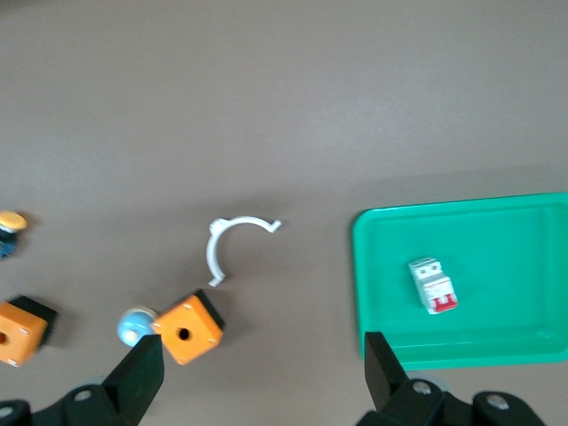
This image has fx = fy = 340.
Operator: Tell me how far it is between the surface at column 259, row 333 and the surface at column 203, row 384. (in cm) Tell me briefly.
Robot: Looks like 14.4 cm.
Operator: The surface at column 59, row 238 is how far from the camera, in cm? Tell me briefly.
Robot: 58.1 cm from the camera.
Operator: what is distance of the surface at column 203, row 384 to the camera
(in cm) Tell me briefly.
Robot: 60.7 cm.
